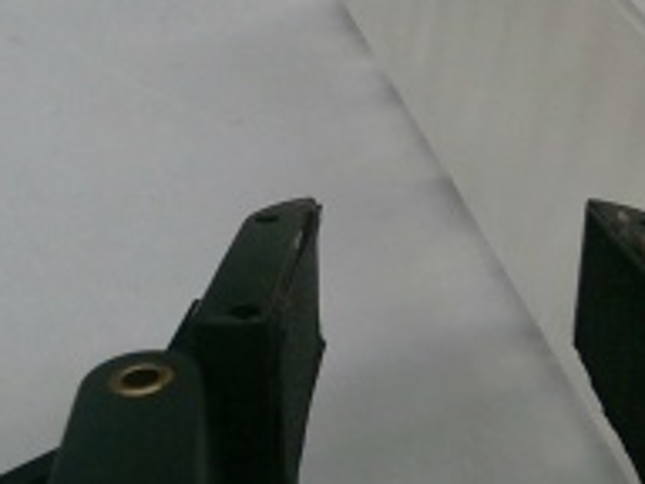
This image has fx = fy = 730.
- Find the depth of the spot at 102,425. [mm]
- Roughly 65 mm from the viewpoint.
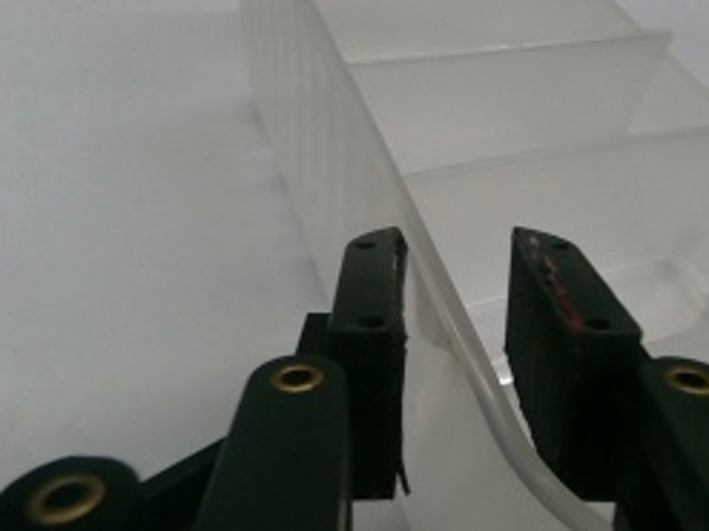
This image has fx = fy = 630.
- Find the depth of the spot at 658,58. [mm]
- Roughly 218 mm from the viewpoint.
